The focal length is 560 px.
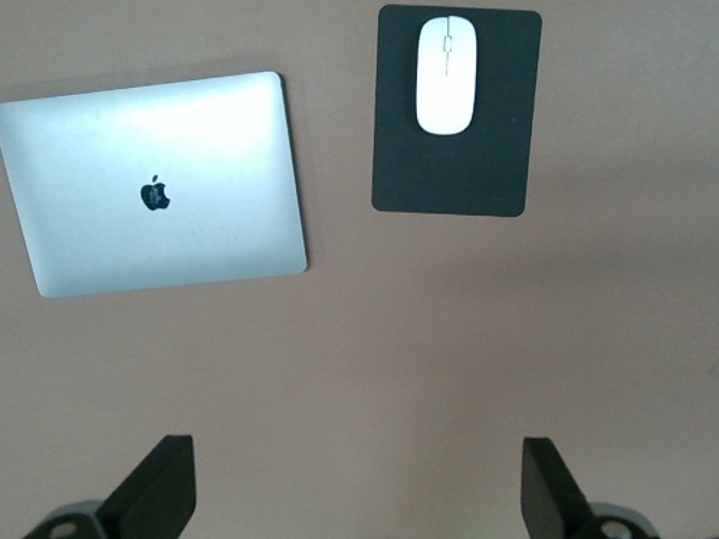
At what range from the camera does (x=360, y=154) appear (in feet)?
1.933

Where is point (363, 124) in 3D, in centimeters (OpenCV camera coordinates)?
(0.4, -15.2, 58.1)

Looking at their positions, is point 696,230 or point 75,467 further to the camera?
point 75,467

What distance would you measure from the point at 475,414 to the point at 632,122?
14.56 inches

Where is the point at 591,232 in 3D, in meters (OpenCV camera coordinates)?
(0.254, -0.041, 0.593)

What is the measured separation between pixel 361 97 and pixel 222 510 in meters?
0.529

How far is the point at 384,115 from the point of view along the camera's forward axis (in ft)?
1.891

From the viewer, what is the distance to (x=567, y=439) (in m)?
0.657

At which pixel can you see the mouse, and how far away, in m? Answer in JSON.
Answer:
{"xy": [446, 76], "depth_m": 0.541}

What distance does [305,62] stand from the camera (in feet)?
1.867

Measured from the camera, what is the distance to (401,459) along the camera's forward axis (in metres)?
0.677

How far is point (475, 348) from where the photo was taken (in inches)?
25.03

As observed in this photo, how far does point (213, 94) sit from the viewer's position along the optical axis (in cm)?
57.4

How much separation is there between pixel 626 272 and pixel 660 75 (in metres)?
0.210

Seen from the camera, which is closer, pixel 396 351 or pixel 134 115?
pixel 134 115

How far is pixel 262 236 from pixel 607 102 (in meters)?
0.390

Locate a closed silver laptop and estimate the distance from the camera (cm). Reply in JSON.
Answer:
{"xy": [151, 186], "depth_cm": 60.3}

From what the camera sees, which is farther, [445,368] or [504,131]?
[445,368]

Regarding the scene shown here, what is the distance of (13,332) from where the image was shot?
0.667 metres
